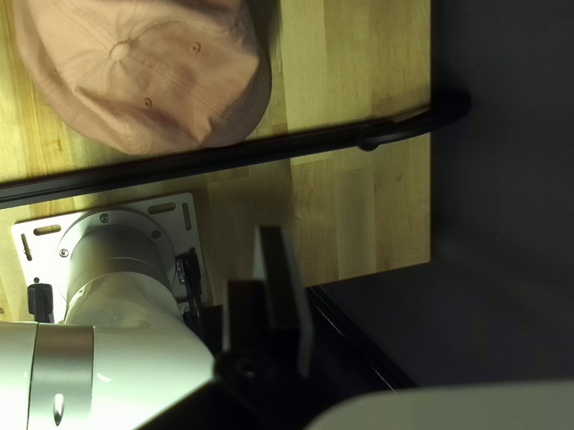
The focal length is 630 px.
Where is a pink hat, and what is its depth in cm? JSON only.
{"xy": [134, 32], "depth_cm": 44.3}
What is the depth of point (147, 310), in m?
0.41
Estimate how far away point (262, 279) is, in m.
0.13
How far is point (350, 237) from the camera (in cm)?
70.7
